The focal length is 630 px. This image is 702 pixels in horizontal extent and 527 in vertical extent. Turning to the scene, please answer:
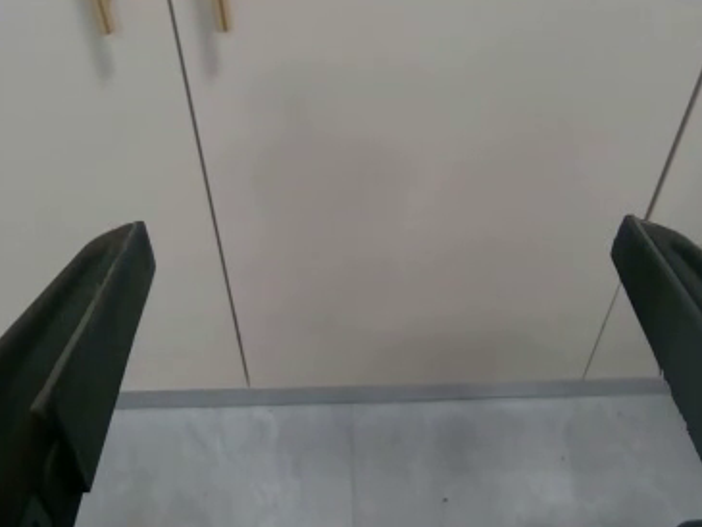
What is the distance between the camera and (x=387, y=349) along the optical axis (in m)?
0.70

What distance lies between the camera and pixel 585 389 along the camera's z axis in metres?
0.85

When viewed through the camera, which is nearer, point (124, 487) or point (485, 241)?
point (485, 241)

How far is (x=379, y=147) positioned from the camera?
1.714 ft

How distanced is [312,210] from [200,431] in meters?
0.40

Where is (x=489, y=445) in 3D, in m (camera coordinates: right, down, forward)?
(0.176, 0.231, 0.801)

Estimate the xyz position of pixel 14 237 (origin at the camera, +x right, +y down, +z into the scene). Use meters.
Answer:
(-0.310, -0.024, 0.571)

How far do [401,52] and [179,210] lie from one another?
237mm

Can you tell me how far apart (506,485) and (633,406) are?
0.748 ft

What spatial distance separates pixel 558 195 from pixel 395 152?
157 millimetres

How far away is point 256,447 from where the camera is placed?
0.80 meters

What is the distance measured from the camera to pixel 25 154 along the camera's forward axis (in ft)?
1.68

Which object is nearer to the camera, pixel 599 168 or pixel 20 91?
pixel 20 91

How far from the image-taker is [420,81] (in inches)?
19.01

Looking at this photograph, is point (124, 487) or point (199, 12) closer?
point (199, 12)

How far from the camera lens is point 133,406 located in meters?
0.84

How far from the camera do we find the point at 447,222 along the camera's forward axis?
0.58 meters

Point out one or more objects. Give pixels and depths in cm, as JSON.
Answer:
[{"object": "cupboard doors", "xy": [399, 143], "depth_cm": 52.0}]
